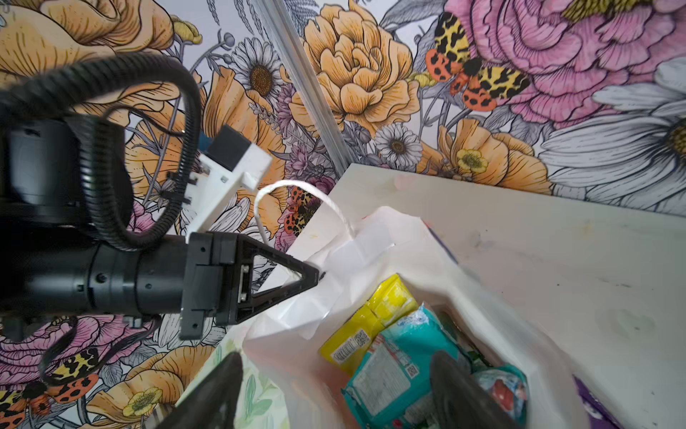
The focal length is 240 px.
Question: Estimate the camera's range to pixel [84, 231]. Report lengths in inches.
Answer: 6 in

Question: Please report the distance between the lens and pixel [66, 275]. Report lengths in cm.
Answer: 15 cm

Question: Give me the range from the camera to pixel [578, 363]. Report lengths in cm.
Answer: 30 cm

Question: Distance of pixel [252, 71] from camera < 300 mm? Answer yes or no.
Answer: no

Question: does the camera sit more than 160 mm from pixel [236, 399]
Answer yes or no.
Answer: no

